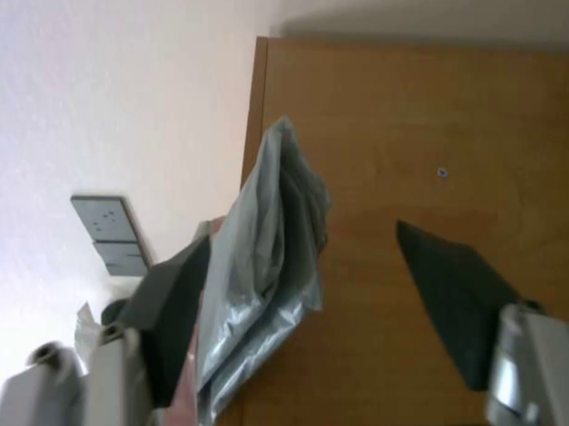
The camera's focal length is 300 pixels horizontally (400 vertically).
Of the two, point (490,174) and point (69,256), which is closest to the camera? -> Point (490,174)
What's the length of the vector from point (69,256) to point (83,144)? -> About 252 mm
Is the gap between the camera and point (83,144) smaller than 750 mm? -> Yes
what depth is point (79,78) at -> About 388 mm
